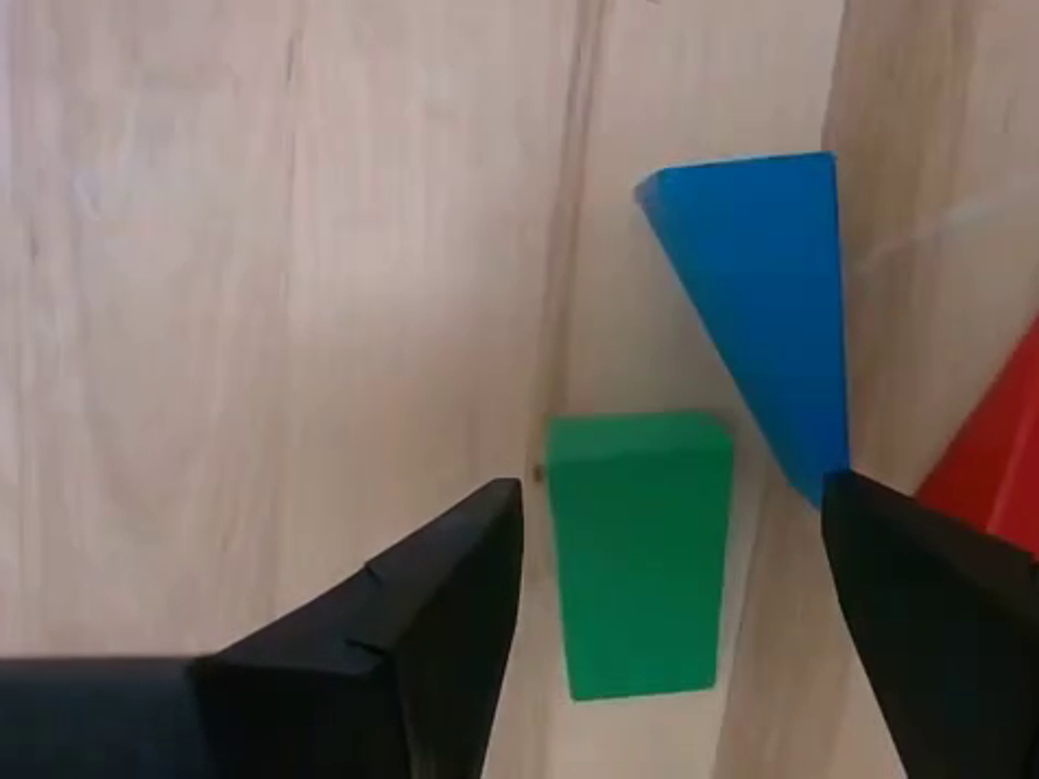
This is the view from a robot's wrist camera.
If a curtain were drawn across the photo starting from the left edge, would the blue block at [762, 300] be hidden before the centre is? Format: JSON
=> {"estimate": "no"}
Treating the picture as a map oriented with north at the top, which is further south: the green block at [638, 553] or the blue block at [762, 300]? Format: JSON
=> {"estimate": "the green block"}
